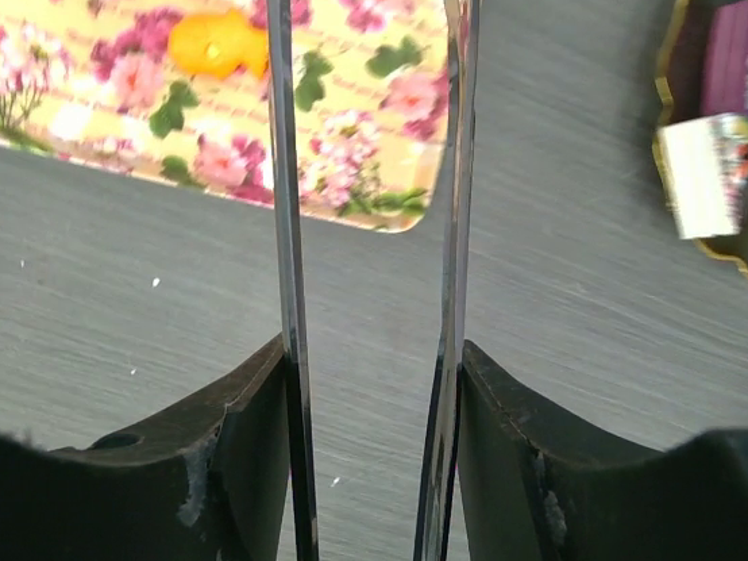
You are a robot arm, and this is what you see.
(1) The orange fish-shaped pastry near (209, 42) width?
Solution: About 0.035m, judging by the image.
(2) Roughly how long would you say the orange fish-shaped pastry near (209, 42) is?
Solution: 0.056m or so.
